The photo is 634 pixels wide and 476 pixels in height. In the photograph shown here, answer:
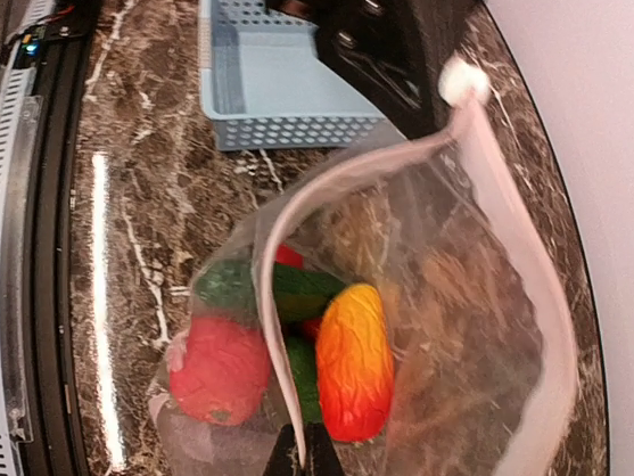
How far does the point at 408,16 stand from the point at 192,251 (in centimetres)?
31.8

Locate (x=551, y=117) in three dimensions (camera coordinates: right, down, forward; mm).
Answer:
(418, -213, 586)

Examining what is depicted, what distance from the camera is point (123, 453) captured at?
0.309 metres

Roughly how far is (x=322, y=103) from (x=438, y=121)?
1.205ft

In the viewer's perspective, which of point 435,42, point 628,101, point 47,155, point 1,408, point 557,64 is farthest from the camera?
point 557,64

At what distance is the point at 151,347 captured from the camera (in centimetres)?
34.8

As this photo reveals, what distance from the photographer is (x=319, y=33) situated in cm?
16.5

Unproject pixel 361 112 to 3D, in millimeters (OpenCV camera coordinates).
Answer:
(58, -162, 484)

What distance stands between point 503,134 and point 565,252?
0.204 meters

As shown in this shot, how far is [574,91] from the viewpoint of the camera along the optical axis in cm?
52.9

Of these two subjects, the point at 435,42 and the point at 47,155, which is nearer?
the point at 435,42

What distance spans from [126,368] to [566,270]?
592 millimetres

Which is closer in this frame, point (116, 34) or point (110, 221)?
point (110, 221)

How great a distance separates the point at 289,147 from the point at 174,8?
0.944ft

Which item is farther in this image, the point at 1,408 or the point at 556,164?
the point at 556,164

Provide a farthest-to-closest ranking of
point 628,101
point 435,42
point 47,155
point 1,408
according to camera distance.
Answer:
point 628,101, point 47,155, point 1,408, point 435,42

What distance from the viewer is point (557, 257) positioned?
50.8 cm

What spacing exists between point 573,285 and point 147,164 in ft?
1.984

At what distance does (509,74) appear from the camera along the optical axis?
1.969 ft

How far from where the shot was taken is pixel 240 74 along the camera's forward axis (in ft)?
1.499

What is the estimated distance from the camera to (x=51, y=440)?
0.291 meters

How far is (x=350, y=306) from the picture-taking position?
0.255 metres

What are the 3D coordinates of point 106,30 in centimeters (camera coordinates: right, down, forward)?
(-28.9, -29.0, 43.4)
